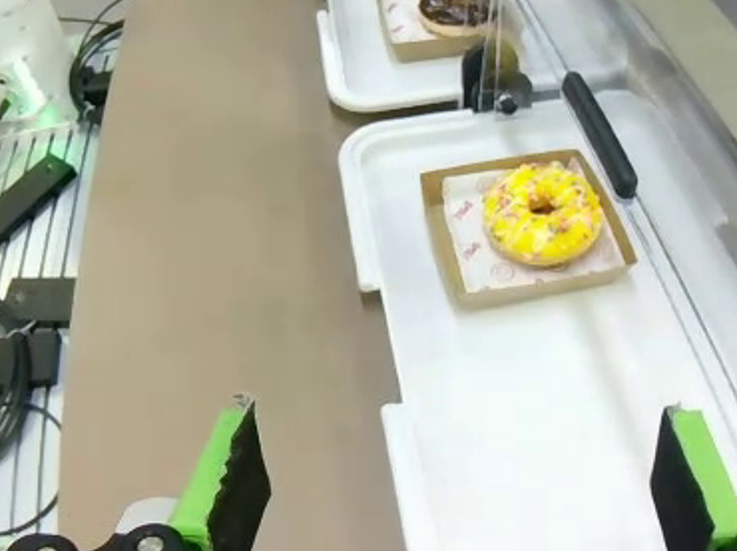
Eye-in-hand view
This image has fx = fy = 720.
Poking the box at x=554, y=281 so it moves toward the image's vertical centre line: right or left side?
right
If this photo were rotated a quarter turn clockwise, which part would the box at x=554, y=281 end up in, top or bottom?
bottom
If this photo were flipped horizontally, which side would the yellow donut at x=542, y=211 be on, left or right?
left
